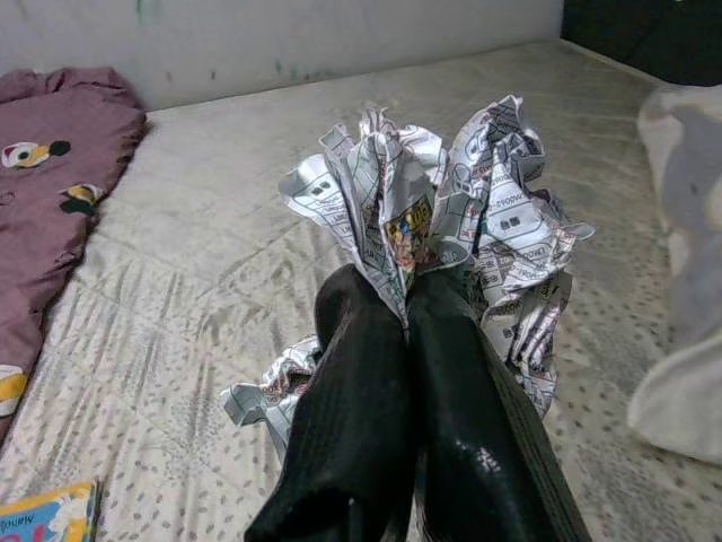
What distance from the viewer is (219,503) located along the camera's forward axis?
0.41m

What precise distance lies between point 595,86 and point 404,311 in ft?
3.76

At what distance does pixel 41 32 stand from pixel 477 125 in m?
1.41

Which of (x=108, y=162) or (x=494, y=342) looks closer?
(x=494, y=342)

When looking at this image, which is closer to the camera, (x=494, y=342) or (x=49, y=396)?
(x=494, y=342)

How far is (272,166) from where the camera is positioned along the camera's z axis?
0.91 m

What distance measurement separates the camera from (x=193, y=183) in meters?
0.90

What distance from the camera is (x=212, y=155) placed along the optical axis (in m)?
0.99

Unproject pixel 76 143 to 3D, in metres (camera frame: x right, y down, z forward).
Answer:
(-0.644, -0.281, 1.035)

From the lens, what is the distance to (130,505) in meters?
0.42

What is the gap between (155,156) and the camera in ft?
3.34

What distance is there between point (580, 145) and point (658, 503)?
0.65 meters

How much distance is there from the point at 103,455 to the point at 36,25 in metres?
1.14

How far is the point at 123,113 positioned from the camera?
3.578 ft

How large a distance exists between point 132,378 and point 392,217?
21.12 inches

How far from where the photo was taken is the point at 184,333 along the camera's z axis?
22.75 inches

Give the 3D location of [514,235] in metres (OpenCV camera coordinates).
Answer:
(0.035, -0.007, 0.105)

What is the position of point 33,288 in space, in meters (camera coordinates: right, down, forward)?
(-0.465, 0.028, 0.651)

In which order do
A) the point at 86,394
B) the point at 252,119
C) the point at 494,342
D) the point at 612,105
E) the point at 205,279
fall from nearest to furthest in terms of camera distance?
1. the point at 494,342
2. the point at 86,394
3. the point at 205,279
4. the point at 612,105
5. the point at 252,119

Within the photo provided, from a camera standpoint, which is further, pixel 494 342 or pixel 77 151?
pixel 77 151

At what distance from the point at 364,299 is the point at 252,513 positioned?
390 mm

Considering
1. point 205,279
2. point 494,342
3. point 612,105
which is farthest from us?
point 612,105

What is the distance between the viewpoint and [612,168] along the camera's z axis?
0.76 metres
